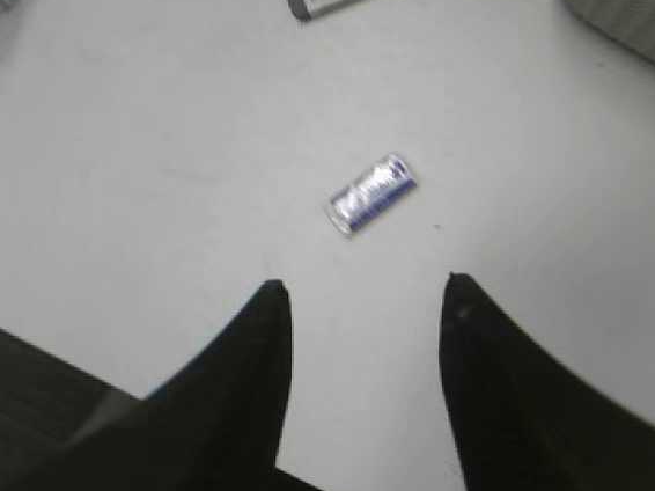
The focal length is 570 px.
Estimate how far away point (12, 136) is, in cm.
32.4
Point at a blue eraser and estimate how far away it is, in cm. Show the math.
Position in the image: (370, 192)
Edge pixels: (332, 223), (407, 166)
Apparent size = √((407 − 332)² + (223 − 166)²) = 94 px
Real size ≈ 5.1 cm
Depth = focal length × real size ÷ apparent size = 570 × 5.1 ÷ 94 = 30.9 cm
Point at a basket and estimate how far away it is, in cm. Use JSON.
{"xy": [648, 6], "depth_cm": 23.3}
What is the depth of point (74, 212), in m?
0.32
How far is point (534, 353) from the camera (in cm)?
8.8
